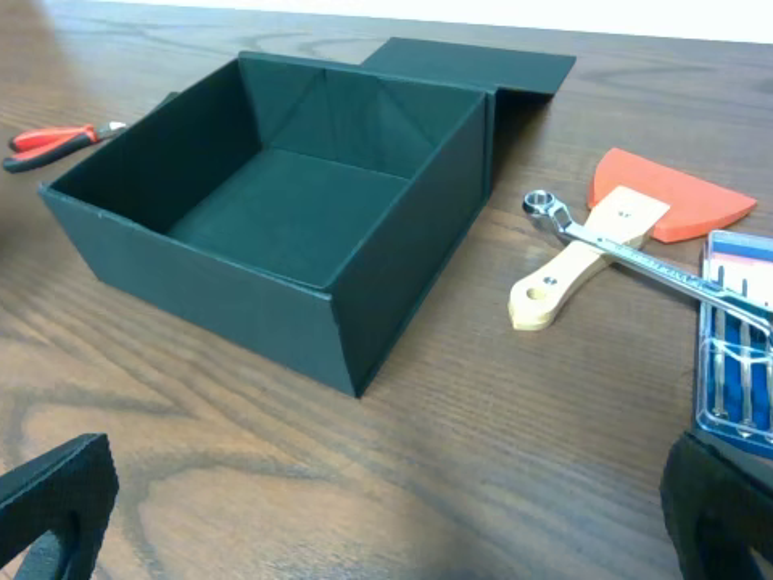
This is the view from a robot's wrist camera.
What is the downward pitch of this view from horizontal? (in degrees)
~46 deg
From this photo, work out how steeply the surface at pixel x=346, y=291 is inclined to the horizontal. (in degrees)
~88 deg
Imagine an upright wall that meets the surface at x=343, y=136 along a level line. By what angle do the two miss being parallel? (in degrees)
~1 deg
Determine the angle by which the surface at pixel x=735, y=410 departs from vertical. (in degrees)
~87 deg
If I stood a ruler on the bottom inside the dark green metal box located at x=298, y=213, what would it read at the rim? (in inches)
~3.1 inches
